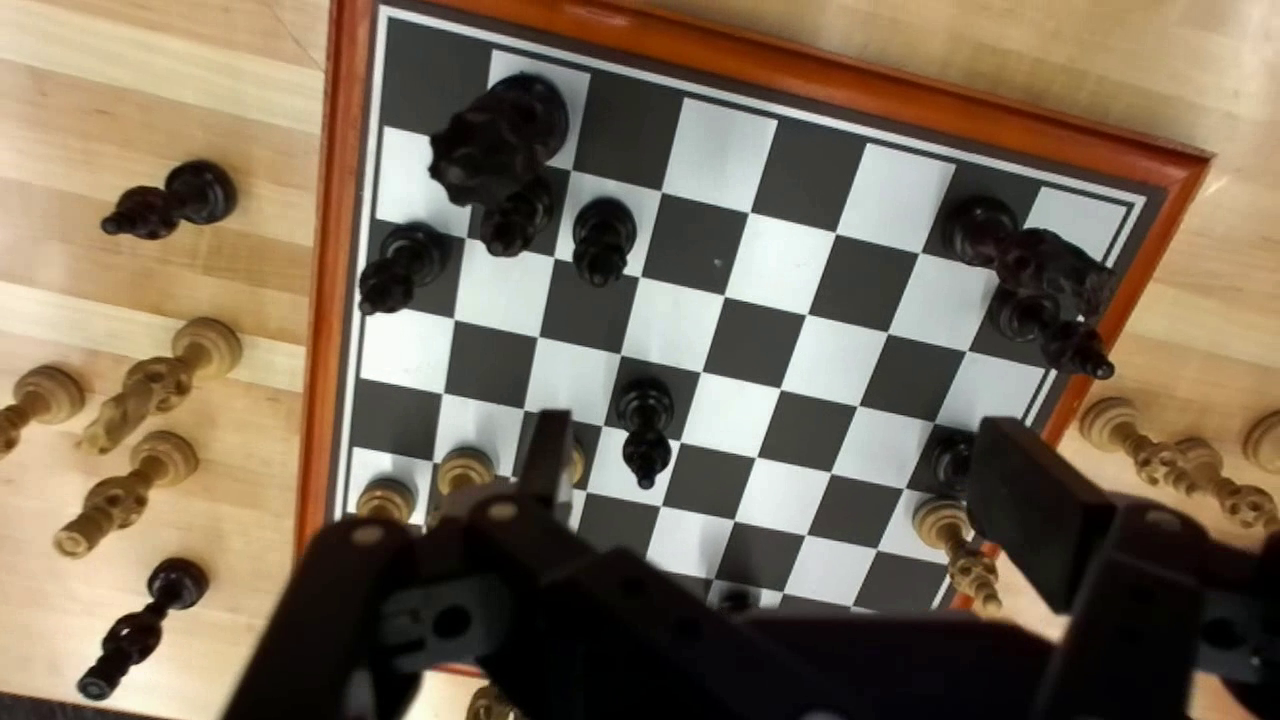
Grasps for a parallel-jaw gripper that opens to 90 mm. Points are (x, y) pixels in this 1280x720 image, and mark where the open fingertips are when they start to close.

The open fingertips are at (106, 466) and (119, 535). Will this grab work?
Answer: Yes

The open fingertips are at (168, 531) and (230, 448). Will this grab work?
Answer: No

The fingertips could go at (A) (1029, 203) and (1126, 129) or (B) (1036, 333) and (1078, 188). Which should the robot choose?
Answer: B

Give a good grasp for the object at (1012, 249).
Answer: [[1008, 309], [1084, 212]]

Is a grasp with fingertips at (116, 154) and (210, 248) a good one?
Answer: Yes

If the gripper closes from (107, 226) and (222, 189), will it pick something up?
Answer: Yes

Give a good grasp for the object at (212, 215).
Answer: [[123, 161], [197, 248]]

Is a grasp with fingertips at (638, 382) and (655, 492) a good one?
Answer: Yes

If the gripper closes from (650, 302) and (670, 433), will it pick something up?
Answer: No

